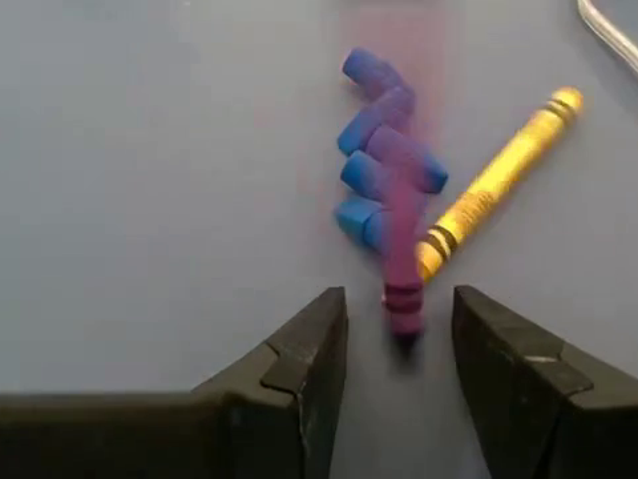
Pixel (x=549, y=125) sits 119 millimeters from the camera.
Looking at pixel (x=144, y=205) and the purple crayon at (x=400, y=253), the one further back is pixel (x=144, y=205).
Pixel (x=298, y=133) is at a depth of 135 millimeters.
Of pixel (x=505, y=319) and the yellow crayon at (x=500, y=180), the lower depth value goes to pixel (x=505, y=319).
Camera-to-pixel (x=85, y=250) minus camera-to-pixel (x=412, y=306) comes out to 25 millimeters.
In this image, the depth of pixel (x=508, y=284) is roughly 104 millimeters.
